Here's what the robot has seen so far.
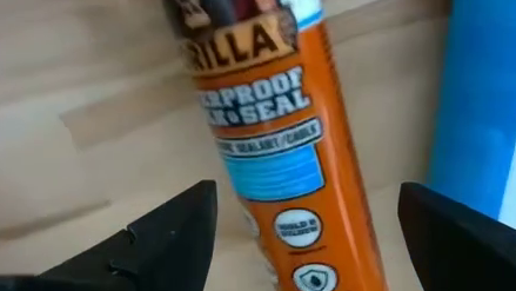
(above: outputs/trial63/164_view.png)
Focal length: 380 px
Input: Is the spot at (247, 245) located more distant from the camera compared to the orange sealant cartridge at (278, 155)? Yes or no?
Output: yes
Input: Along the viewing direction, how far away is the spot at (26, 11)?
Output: 13.9 cm
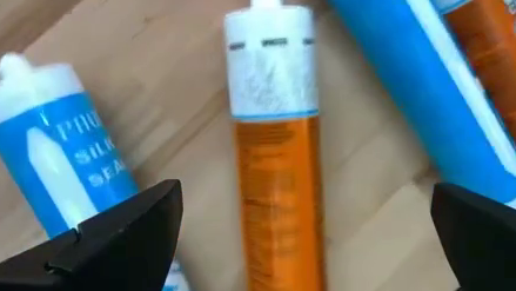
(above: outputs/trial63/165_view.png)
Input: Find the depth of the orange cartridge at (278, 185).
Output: 20.8 cm
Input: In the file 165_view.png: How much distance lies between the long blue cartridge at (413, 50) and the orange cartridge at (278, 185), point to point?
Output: 10.9 cm
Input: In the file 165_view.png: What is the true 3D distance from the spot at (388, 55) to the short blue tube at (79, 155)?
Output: 17.8 cm
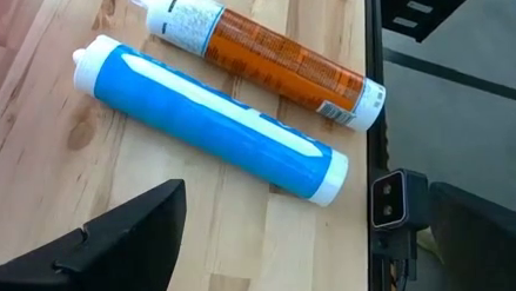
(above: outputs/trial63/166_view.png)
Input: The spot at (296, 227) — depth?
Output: 32.7 cm
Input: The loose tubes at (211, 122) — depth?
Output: 29.3 cm
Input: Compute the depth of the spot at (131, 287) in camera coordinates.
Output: 7.7 cm
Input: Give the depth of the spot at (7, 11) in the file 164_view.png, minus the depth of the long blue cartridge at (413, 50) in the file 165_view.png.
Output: -7.3 cm
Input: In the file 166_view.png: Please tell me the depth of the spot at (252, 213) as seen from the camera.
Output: 32.2 cm
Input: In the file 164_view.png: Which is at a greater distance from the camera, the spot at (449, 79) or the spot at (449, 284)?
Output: the spot at (449, 79)
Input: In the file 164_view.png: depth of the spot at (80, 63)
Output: 14.8 cm
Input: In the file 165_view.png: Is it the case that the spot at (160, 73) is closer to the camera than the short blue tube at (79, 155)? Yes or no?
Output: no
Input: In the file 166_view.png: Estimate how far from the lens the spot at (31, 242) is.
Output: 27.3 cm
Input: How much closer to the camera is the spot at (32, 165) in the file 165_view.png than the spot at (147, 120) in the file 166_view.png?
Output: 11.6 cm
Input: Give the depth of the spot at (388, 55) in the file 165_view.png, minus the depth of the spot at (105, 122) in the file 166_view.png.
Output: -9.7 cm
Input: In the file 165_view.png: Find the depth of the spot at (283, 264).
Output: 21.4 cm
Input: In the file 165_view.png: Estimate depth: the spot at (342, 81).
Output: 25.1 cm
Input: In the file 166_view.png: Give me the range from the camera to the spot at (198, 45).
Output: 33.4 cm
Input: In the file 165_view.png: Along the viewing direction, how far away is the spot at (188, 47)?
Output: 23.2 cm
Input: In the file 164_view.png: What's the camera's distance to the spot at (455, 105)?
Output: 15.2 cm
